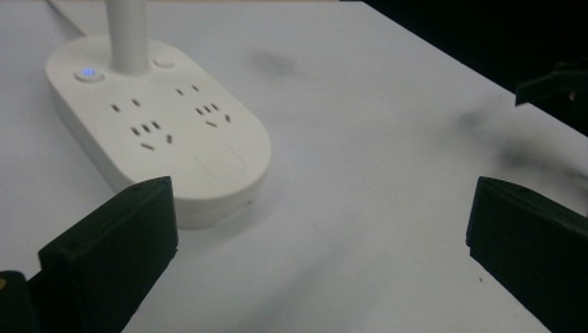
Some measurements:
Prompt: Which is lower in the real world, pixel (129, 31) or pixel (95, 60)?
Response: Pixel (95, 60).

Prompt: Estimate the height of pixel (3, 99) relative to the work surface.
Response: 0 millimeters.

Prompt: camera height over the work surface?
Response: 167 millimeters.

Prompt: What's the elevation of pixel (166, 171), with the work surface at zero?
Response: 31 millimeters.

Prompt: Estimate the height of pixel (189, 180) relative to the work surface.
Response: 31 millimeters.

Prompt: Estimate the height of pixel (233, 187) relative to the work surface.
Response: 31 millimeters.

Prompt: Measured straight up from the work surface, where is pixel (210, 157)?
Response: 31 millimeters.

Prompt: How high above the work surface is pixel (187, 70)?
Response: 30 millimeters.

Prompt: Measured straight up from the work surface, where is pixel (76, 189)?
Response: 0 millimeters.

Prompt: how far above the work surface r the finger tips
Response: 86 millimeters.

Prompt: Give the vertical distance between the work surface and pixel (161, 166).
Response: 31 millimeters.

